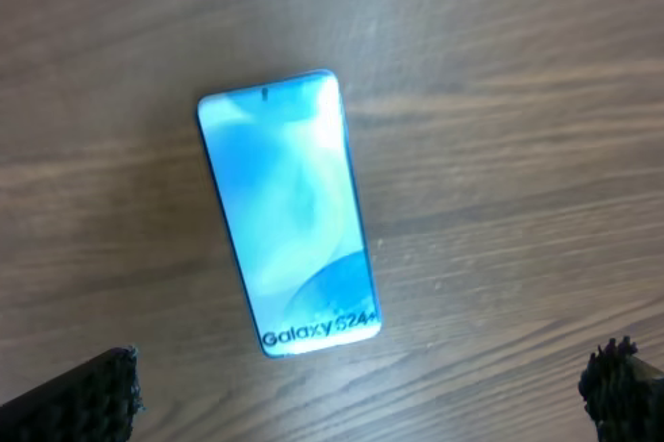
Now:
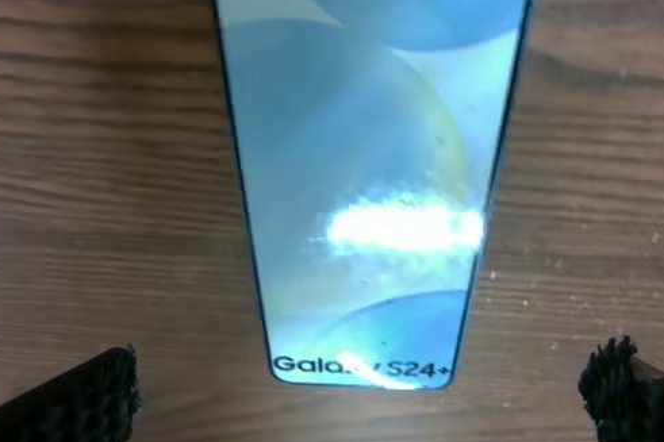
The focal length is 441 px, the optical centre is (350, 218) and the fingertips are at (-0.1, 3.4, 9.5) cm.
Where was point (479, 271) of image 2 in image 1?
[368, 240]
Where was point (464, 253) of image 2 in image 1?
[354, 226]
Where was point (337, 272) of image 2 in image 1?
[287, 255]
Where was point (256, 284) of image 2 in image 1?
[240, 279]
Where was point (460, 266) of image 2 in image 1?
[355, 234]
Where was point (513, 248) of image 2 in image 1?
[384, 222]
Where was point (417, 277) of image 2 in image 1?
[333, 249]
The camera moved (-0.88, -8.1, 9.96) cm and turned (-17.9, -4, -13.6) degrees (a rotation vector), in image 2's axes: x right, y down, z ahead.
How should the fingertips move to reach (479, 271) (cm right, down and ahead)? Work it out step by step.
Same point in image 1: (368, 240)
Lens distortion: small
Corrected for the turn = (368, 240) rotated by (17.9, 4, 13.6) degrees = (411, 108)
Disparity in y = 108 - 271 = -163 px
Pixels from centre = 108 - 218 = -110 px
Depth = (focal length · move down - pixels from centre · move ahead) / disparity = (441 · (-8.1) - (-110) · 9.96) / (-163) = (-3572.1 - (-1095.6)) / (-163) = -2476.5 / (-163) = 15.2 cm
Right of the camera = (x - centre x) · depth / focal length = (479 - 350) · 15.2 / 441 = 4.4 cm
Down from the camera = (y - centre y) · depth / focal length = (271 - 218) · 15.2 / 441 = 1.8 cm
From the fingertips = (right, down, depth) - fingertips = (4.4, 1.8, 15.2) - (-0.1, 3.4, 9.5) = (4.5, -1.6, 5.7) cm
Between the fingers? no
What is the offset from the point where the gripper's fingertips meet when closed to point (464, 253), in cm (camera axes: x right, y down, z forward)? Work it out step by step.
Same point in image 1: (354, 226)
Lens distortion: small
Corrected for the turn = (354, 226) rotated by (17.9, 4, 13.6) degrees = (401, 90)
Disparity in y = 90 - 253 = -163 px
Pixels from centre = 90 - 218 = -128 px
Depth = (focal length · move down - pixels from centre · move ahead) / disparity = (441 · (-8.1) - (-128) · 9.96) / (-163) = (-3572.1 - (-1274.88)) / (-163) = -2297.22 / (-163) = 14.1 cm
Right of the camera = (x - centre x) · depth / focal length = (464 - 350) · 14.1 / 441 = 3.6 cm
Down from the camera = (y - centre y) · depth / focal length = (253 - 218) · 14.1 / 441 = 1.1 cm
From the fingertips = (right, down, depth) - fingertips = (3.6, 1.1, 14.1) - (-0.1, 3.4, 9.5) = (3.7, -2.3, 4.6) cm
Between the fingers? no
